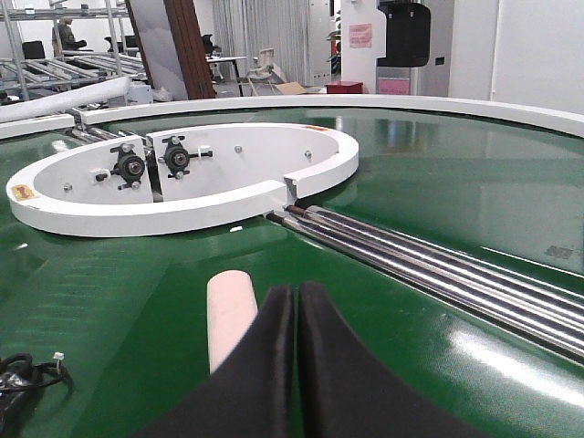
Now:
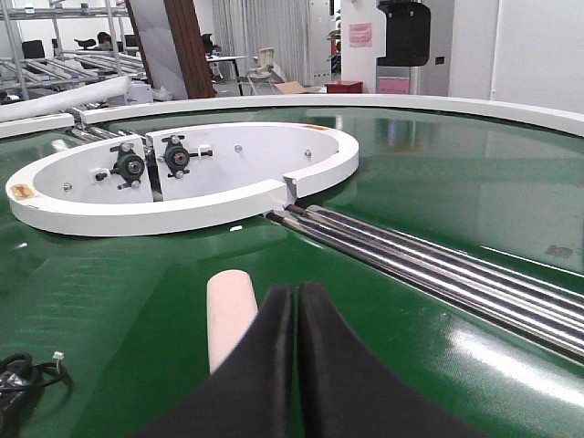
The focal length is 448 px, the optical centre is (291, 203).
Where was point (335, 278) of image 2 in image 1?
[335, 279]
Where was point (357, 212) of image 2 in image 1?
[356, 212]
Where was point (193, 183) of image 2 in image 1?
[194, 184]
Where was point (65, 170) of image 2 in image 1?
[65, 170]
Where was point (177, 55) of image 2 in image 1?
[177, 55]
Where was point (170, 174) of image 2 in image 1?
[170, 175]
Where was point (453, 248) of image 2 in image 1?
[453, 249]
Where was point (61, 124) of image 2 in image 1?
[61, 125]
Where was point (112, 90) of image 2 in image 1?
[112, 91]
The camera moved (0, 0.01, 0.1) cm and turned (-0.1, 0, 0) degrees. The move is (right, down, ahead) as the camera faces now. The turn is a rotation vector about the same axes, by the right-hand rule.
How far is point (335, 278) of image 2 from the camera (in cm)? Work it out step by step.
Match in image 1: (335, 279)
Lens distortion: small
Corrected for the turn = (335, 279) rotated by (0.1, 0, 0) degrees = (335, 278)
Disparity in x = 335 - 335 = 0 px, too small to triangulate
Estimated depth: about 49.1 cm
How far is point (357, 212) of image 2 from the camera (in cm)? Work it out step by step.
Match in image 1: (356, 212)
Lens distortion: small
Corrected for the turn = (356, 212) rotated by (0.1, 0, 0) degrees = (356, 211)
Disparity in x = 356 - 357 = -1 px, too small to triangulate
Estimated depth: about 67.5 cm
